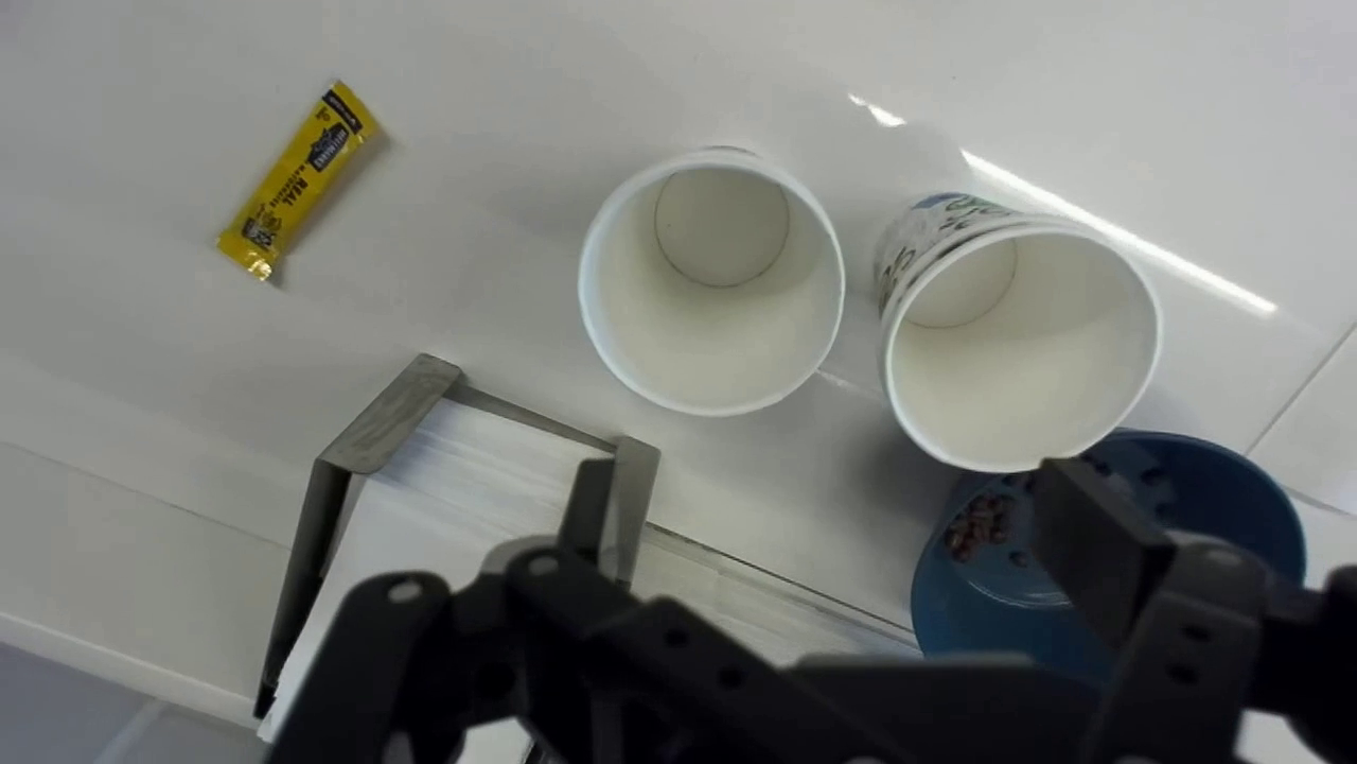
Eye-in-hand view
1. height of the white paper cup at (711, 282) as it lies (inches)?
As it sits, the white paper cup at (711, 282) is 4.7 inches tall.
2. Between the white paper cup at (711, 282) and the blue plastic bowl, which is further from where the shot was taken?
Checking the blue plastic bowl against the white paper cup at (711, 282), the farther from the camera turns out to be the blue plastic bowl.
